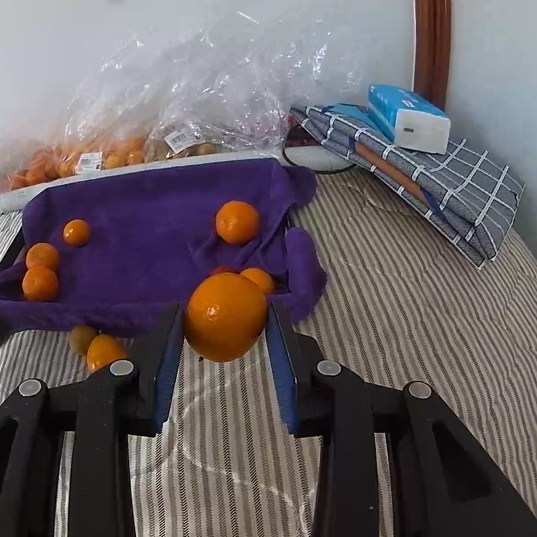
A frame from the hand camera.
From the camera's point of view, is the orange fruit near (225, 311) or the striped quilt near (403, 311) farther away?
striped quilt
